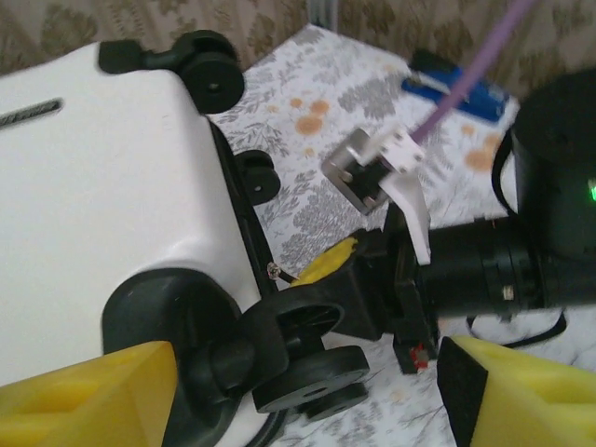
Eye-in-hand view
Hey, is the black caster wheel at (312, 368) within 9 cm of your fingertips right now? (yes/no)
yes
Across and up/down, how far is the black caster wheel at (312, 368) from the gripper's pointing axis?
0.3 cm right, 5.5 cm down
